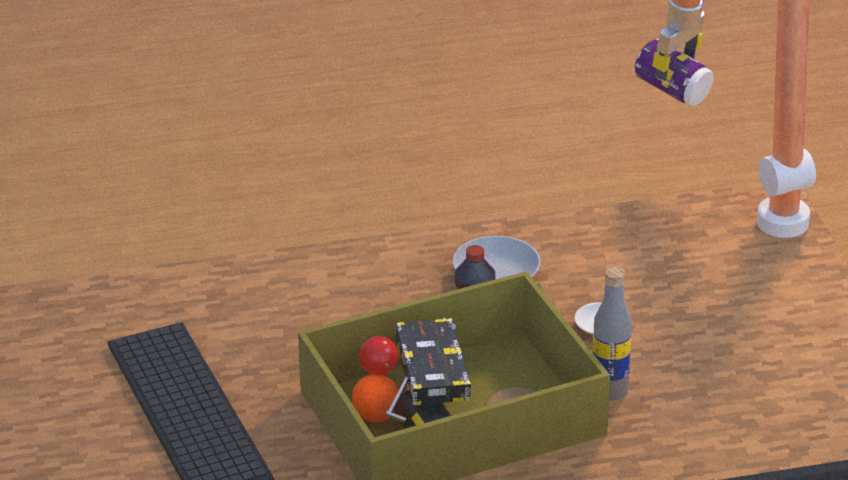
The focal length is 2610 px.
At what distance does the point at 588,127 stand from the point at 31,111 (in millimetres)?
1348

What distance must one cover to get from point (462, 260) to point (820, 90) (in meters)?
2.166

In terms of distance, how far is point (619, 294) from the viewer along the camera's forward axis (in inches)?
160.44

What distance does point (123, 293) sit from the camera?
14.501 ft

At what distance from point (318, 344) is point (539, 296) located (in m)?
0.366

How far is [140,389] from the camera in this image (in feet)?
13.726

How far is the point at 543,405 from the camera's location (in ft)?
13.162

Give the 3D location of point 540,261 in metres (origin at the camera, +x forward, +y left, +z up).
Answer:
(4.430, -0.198, -0.036)

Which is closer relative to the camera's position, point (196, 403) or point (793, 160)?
point (196, 403)

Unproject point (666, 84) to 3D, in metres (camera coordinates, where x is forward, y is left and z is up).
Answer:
(4.821, -0.448, 0.287)

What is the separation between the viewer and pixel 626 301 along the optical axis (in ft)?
14.410

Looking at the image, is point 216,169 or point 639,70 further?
point 216,169

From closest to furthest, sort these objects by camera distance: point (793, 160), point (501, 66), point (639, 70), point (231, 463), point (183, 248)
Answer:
point (231, 463), point (793, 160), point (639, 70), point (183, 248), point (501, 66)

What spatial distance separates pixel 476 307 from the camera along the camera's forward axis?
4.246 m

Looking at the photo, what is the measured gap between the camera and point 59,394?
13.770 ft

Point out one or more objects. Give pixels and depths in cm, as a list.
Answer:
- keyboard [187,406]: 414.3 cm
- jar [679,75]: 480.2 cm

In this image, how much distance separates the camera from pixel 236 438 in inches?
160.51

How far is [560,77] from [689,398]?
7.740 ft
